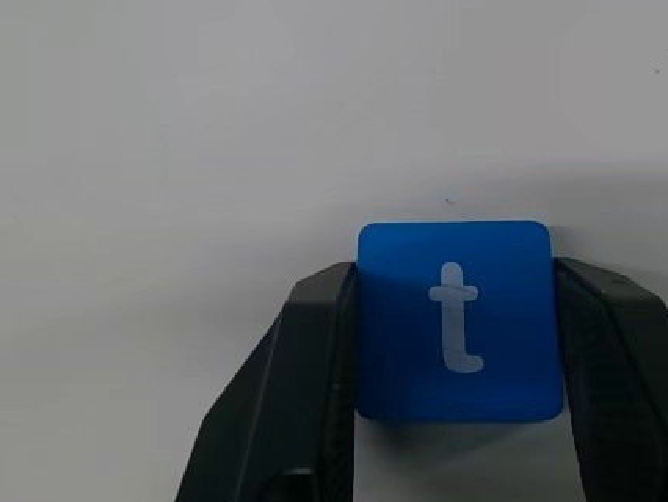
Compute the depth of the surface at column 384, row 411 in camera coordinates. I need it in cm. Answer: 9 centimeters
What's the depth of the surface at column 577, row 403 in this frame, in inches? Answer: 3 inches
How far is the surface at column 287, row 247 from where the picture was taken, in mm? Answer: 114 millimeters
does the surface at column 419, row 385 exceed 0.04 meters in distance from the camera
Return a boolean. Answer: true
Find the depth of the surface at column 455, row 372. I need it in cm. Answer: 9 centimeters
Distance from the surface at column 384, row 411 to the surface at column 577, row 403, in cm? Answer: 3 centimeters
